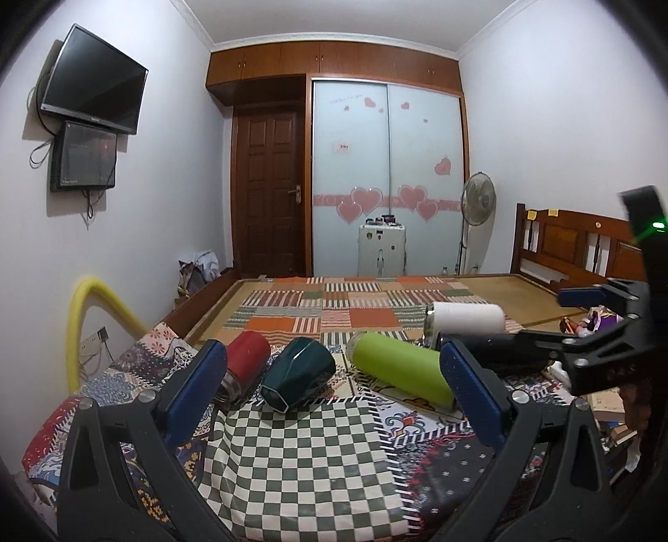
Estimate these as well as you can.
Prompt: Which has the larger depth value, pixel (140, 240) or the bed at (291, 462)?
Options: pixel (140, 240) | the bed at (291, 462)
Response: pixel (140, 240)

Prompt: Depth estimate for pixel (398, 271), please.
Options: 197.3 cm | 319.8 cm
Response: 197.3 cm

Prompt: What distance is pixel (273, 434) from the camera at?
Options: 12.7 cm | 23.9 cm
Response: 23.9 cm

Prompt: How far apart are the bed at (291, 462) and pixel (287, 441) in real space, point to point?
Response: 3.2 cm

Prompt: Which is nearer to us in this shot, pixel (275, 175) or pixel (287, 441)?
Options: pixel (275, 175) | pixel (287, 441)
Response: pixel (287, 441)

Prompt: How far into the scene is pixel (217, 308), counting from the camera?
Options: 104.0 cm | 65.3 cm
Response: 104.0 cm

